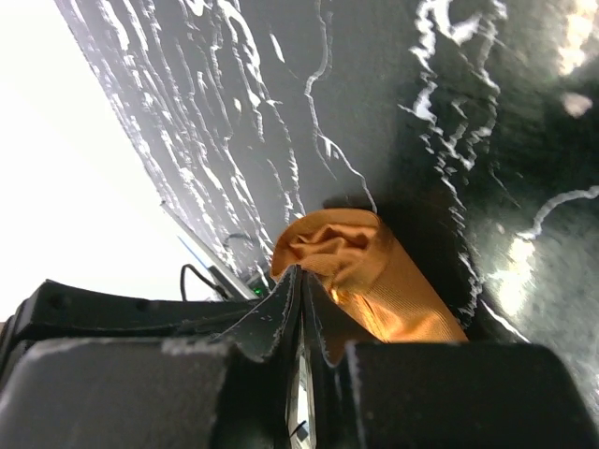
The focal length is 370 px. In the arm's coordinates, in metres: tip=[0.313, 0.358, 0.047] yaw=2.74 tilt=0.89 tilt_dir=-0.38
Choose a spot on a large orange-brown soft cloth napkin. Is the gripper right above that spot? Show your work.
Large orange-brown soft cloth napkin: at (369, 275)
Going straight down, the gripper lands at: (339, 247)
Error right in the image ≈ 0.021 m
Error up in the image ≈ 0.010 m, after correcting for the viewing angle (in raw pixels, the point is below the landing spot)
Image right, in the arm's axes = (cos(yaw), sin(yaw)) = (cos(2.74), sin(2.74)) = (-0.920, 0.391)
Image up, in the arm's axes = (-sin(yaw), cos(yaw)) = (-0.391, -0.920)
Move = error right × image right + error up × image up = 0.021 × (-0.920, 0.391) + 0.010 × (-0.391, -0.920) = (-0.023, -0.001) m
Target = tip + move = (0.313, 0.358) + (-0.023, -0.001) = (0.290, 0.357) m
Distance to move = √((-0.023)² + (-0.001)²) = 0.023 m
Lined up (within 0.02 m)? 0.023 ≥ 0.02, so no
